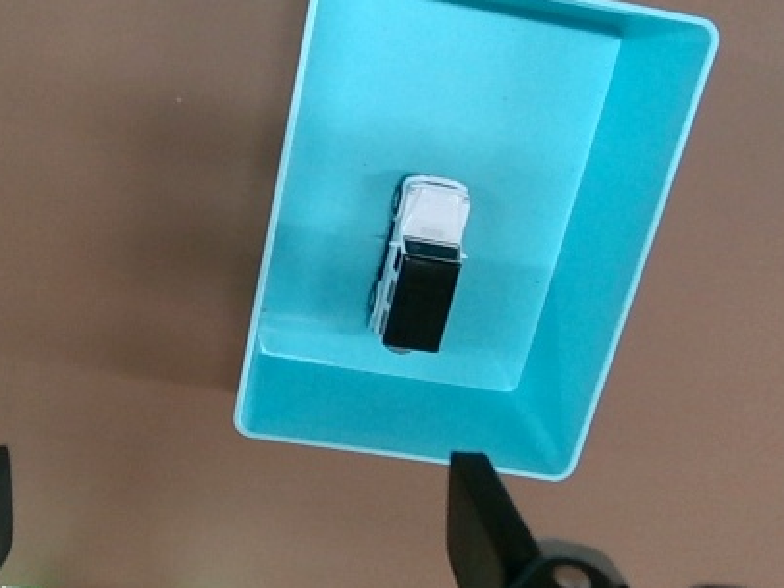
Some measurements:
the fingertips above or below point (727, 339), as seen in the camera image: below
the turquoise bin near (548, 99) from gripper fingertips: 45.0cm
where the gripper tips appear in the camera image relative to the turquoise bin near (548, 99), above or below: below
